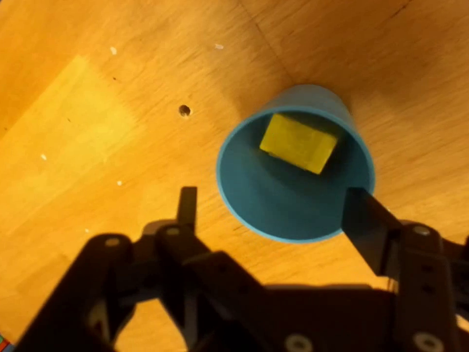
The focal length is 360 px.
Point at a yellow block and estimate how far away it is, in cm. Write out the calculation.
Position in the image: (299, 143)
Opposite edges: (265, 130), (329, 156)
Apparent size = sqrt((329 - 265)^2 + (156 - 130)^2) = 69 px
Real size ≈ 3.7 cm
Distance = focal length * real size / apparent size = 360 * 3.7 / 69 = 19.3 cm
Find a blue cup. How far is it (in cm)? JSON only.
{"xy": [288, 213], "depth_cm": 20.1}
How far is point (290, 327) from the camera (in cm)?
7.1
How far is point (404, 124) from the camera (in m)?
0.233
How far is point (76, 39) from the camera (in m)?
0.286
